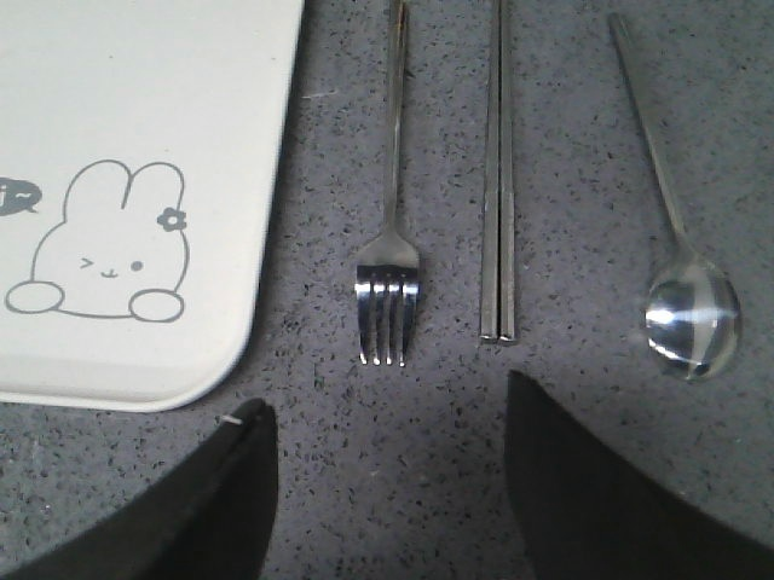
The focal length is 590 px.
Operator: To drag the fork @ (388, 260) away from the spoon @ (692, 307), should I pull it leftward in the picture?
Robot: Yes.
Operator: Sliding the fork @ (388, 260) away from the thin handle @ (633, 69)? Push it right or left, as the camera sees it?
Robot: Left.
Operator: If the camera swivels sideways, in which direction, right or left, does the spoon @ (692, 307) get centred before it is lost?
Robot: Right.
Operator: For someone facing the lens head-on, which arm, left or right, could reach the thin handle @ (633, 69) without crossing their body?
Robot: Left.
